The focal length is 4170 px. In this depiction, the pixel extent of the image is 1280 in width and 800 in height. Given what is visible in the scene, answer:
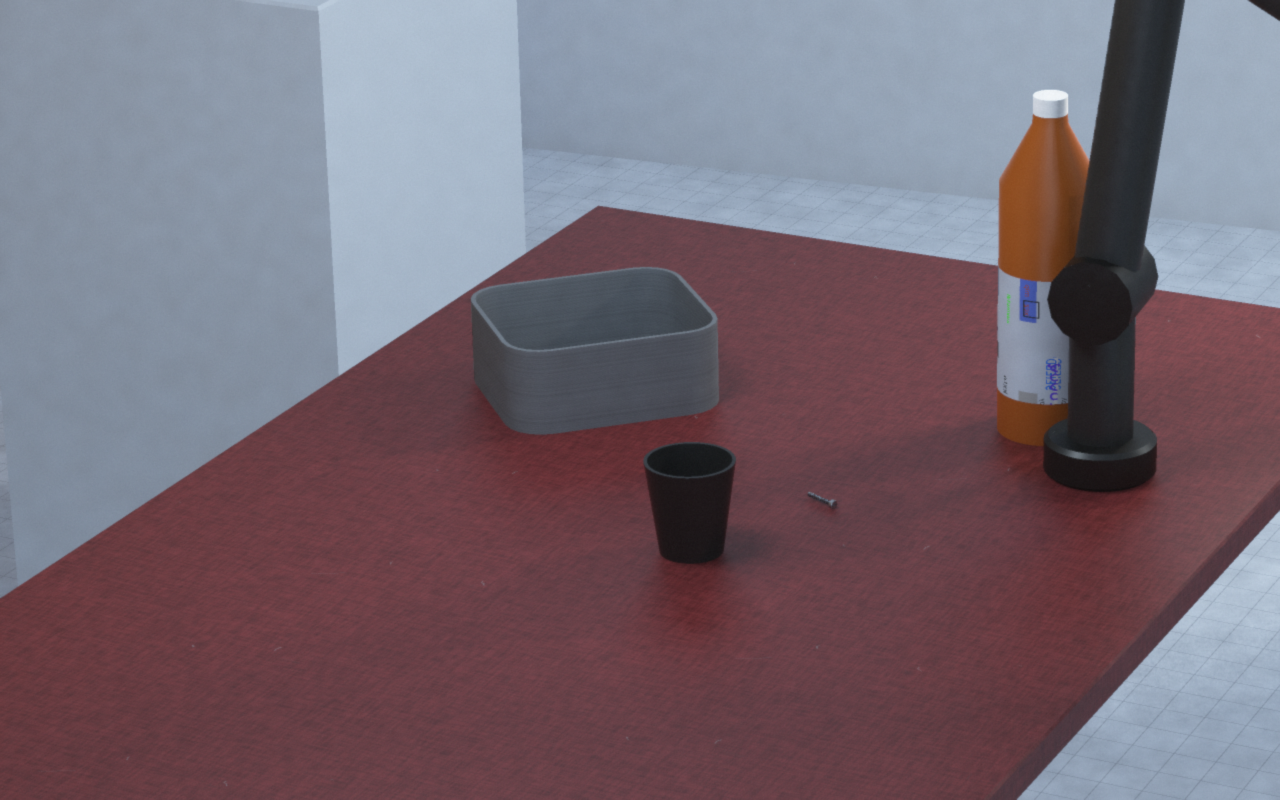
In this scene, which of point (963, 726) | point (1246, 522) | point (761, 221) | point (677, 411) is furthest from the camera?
point (761, 221)

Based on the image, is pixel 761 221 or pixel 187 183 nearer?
pixel 187 183

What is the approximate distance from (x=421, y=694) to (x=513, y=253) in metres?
1.98

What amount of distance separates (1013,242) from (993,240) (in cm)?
290.1

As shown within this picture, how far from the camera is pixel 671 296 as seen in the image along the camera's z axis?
12.787 feet

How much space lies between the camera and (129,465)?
5.05m

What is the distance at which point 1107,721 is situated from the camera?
496.7cm

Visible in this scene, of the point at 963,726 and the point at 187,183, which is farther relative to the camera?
the point at 187,183

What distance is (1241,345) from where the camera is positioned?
12.794ft

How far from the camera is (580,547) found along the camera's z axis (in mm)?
3509

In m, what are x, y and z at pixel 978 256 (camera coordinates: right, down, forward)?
(0.524, -0.222, 6.456)

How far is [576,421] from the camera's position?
12.282 feet

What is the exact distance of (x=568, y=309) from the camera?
389.5 centimetres

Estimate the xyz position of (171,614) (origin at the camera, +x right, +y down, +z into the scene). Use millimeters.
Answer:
(-382, 175, 3405)

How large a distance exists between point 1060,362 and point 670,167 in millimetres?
3261

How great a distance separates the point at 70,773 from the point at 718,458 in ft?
2.12

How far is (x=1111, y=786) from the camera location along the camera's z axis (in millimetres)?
4812
